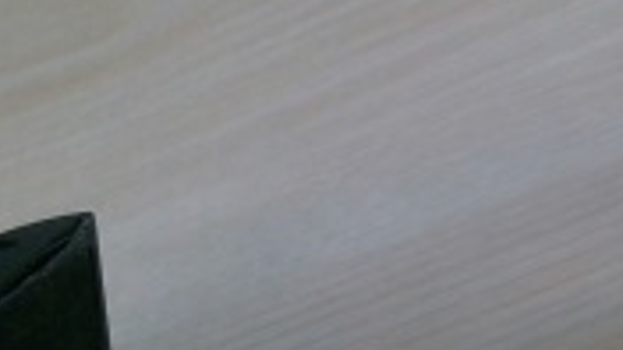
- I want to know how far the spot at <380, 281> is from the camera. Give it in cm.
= 13.8
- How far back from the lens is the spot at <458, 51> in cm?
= 15.5
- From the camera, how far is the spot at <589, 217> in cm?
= 13.6
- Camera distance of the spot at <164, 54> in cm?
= 16.6
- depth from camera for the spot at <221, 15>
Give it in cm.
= 16.8
